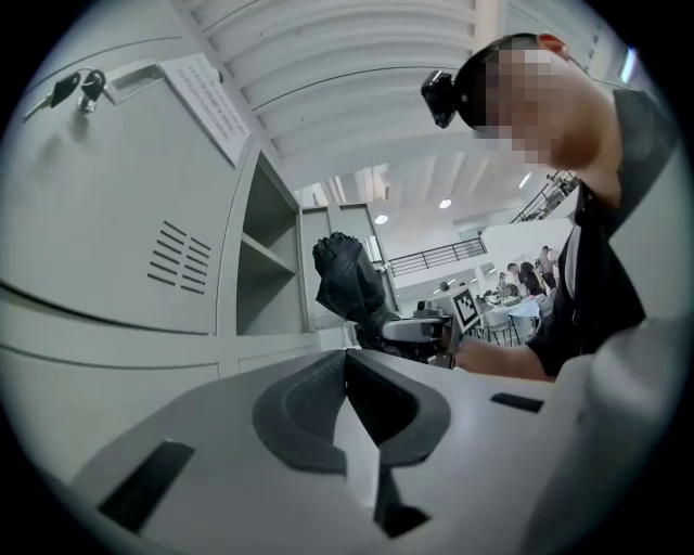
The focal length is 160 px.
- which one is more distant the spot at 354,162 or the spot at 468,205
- The spot at 468,205
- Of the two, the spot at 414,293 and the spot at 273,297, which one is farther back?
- The spot at 414,293
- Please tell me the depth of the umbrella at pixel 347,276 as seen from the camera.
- ~0.7 feet
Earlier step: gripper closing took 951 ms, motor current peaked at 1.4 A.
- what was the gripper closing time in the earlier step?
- The gripper took 951 ms to close.
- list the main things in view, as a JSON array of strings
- ["grey lockers", "keys", "paper notice", "crumpled black object", "gripper", "square black-and-white marker", "person with head-mounted device", "railing", "ceiling lights", "people in background"]
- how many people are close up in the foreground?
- Just one
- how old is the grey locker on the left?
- I can't tell the locker's age from a photo.
